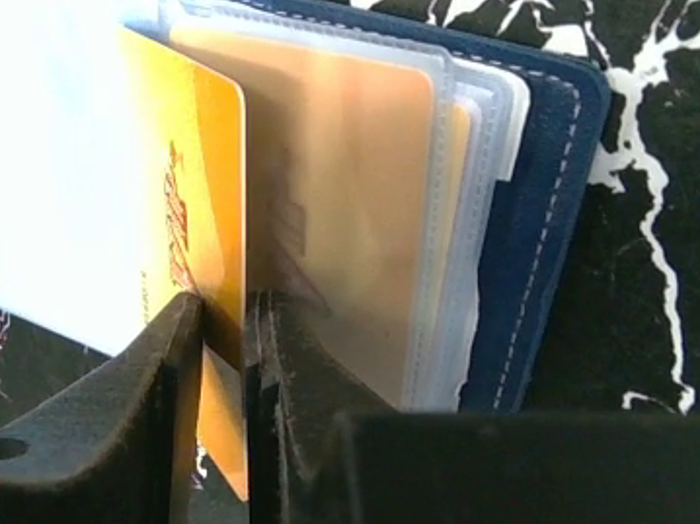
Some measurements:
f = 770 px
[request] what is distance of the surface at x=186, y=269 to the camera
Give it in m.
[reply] 0.150 metres
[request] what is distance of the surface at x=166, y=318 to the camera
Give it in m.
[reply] 0.123 metres
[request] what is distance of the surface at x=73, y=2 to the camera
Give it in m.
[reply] 0.149 metres
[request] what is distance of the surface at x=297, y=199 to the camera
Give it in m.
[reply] 0.135 metres
